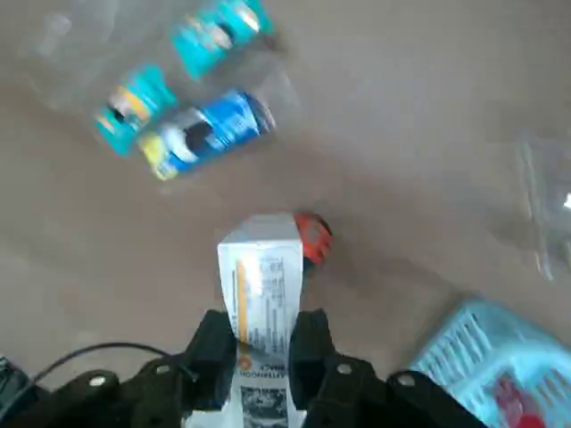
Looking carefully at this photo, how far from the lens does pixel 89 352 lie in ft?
2.520

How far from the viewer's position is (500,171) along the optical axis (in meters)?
0.524

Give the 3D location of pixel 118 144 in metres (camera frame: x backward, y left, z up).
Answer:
(-0.480, 0.238, 0.102)

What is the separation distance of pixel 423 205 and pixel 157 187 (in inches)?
18.17

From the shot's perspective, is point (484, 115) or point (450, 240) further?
point (450, 240)

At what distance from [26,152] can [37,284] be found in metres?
0.285

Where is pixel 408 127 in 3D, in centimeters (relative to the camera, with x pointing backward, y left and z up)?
(-52.8, -18.4, 13.9)

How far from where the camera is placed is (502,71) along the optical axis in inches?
19.16

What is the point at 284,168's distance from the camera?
0.576 m

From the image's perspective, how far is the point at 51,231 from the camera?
0.690 meters

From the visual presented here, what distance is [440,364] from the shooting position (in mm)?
559

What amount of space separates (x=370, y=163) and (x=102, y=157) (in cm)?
47.7

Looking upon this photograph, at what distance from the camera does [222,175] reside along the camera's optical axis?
597 mm

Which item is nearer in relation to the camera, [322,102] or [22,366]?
[322,102]

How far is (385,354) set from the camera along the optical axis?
0.647 meters

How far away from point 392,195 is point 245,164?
24.8 centimetres

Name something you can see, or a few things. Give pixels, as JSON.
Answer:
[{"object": "cookies", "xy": [260, 295]}]

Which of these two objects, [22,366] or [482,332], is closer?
[482,332]
